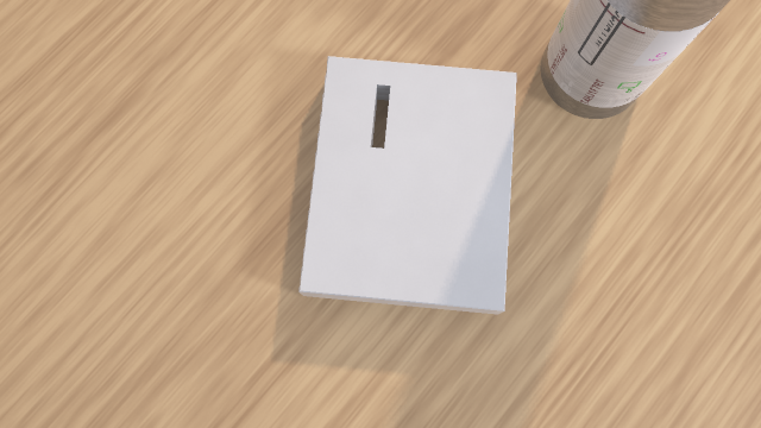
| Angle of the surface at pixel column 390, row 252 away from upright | 90° |
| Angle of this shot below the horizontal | 77° |
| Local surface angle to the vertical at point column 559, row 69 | 0° |
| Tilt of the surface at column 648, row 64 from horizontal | 90° |
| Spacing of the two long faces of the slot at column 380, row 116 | 7 millimeters |
